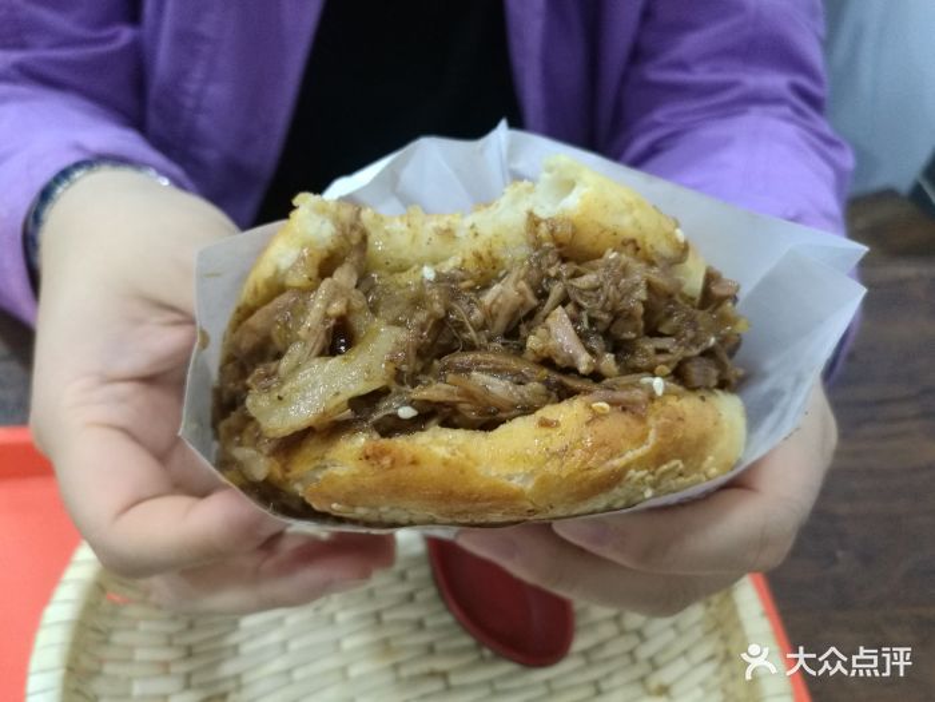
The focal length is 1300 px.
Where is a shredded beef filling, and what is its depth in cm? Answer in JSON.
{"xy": [469, 348], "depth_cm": 27.9}
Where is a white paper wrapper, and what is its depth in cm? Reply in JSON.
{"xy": [720, 231], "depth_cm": 31.3}
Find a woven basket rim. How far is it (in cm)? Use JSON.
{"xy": [123, 649], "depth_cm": 33.7}
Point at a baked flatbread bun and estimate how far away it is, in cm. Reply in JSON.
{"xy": [480, 361], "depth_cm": 27.2}
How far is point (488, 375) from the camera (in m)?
0.270
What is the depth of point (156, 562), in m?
0.290
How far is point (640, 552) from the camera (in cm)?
29.3
